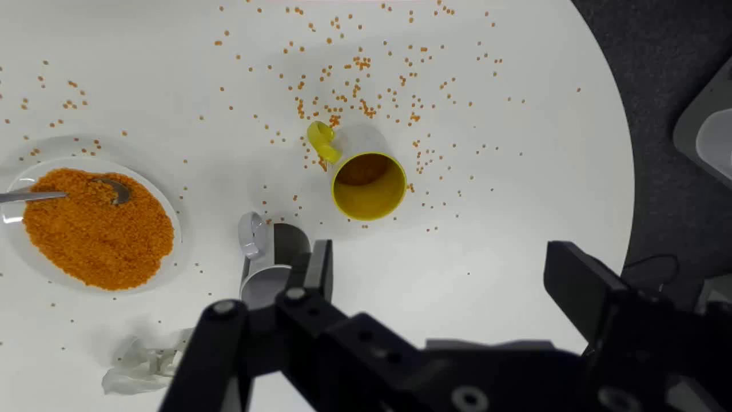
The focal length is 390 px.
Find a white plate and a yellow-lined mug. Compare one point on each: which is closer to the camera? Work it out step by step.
White plate: at (82, 163), depth ~ 43.5 cm
Yellow-lined mug: at (367, 176), depth ~ 50.1 cm
Depths: 43.5 < 50.1
Closer to the camera: white plate
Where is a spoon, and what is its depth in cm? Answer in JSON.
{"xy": [24, 195], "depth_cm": 43.2}
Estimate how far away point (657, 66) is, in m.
1.369
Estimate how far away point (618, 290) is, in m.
0.116
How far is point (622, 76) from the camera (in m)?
1.366
